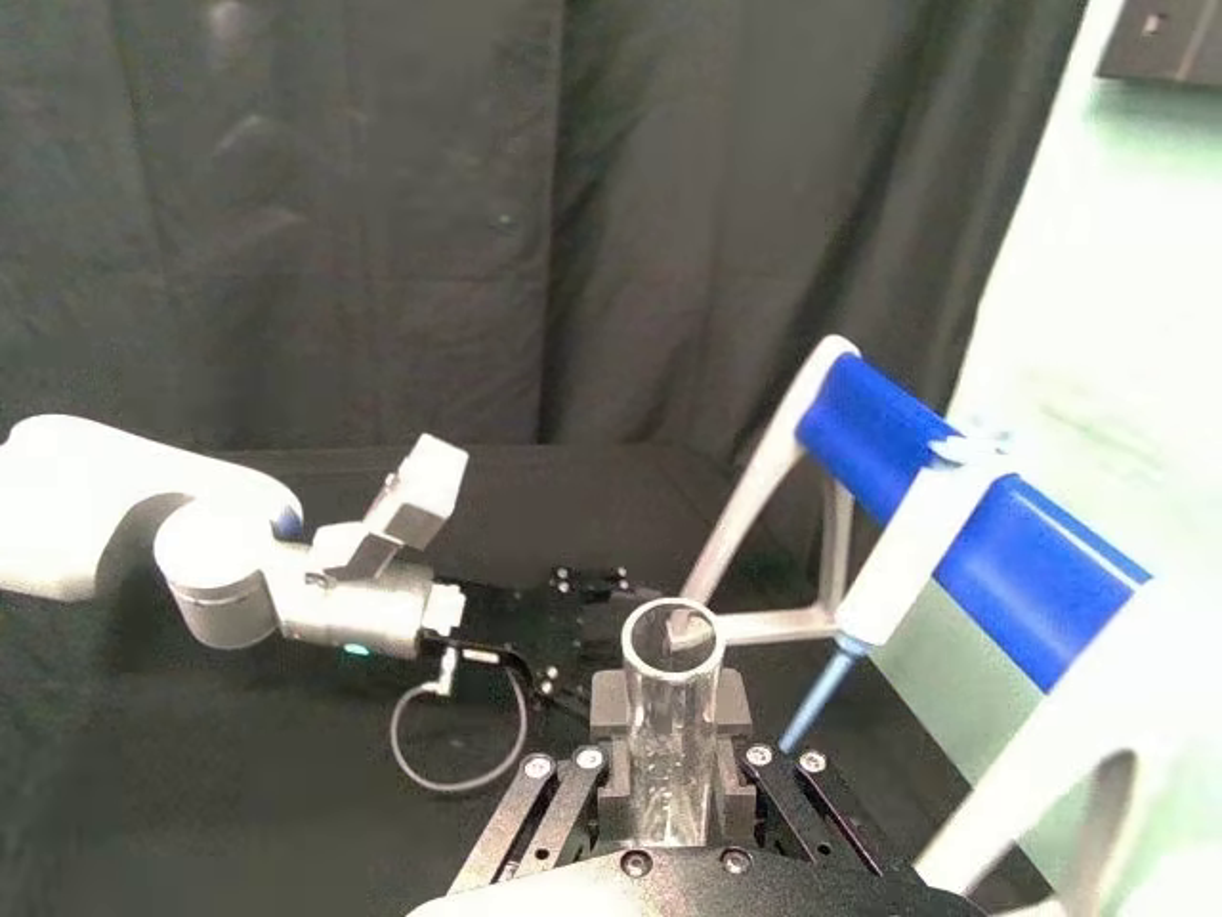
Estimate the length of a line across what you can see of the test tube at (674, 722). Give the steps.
Physical size: about 1.8 cm
Edge pixels: (629, 722), (715, 722)
Size in the image = 715 - 629 = 86 px
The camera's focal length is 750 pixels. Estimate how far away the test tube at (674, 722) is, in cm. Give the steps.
Depth = focal length * physical size / size in the image = 750 * 1.8 / 86 = 15.7 cm
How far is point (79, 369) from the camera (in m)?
0.747
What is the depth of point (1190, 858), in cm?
29.1
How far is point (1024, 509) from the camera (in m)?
0.365
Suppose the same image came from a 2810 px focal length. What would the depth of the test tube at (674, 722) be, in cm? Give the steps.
Depth = focal length * physical size / size in the image = 2810 * 1.8 / 86 = 58.8 cm
